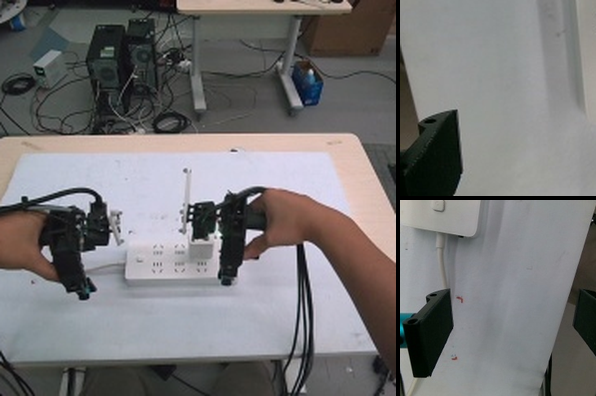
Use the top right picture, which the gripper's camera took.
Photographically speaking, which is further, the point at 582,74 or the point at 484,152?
the point at 484,152

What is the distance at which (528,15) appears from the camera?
22.4 centimetres

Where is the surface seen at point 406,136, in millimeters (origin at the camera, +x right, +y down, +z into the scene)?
(-118, 50, 399)

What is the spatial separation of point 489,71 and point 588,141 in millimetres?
99

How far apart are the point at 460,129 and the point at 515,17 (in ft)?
0.33

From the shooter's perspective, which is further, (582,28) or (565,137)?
(565,137)

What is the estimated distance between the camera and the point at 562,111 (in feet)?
0.78

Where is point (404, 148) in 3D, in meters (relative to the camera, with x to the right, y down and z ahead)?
(-0.121, 0.068, 0.406)

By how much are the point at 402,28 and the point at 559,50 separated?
121mm

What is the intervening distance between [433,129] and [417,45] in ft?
0.54

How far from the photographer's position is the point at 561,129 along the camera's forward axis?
0.791 ft

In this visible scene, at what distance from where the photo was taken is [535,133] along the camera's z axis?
24.5 centimetres

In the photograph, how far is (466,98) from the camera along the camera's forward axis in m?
0.24

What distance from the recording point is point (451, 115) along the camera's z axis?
10.2 centimetres

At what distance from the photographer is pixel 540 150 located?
0.25 meters

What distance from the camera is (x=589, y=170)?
246 mm

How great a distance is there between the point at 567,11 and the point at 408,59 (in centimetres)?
12.8

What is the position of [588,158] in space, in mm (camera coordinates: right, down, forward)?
(77, 51, 244)

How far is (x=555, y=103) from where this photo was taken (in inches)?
9.32

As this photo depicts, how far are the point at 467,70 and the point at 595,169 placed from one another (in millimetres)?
135

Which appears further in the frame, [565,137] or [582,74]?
[565,137]
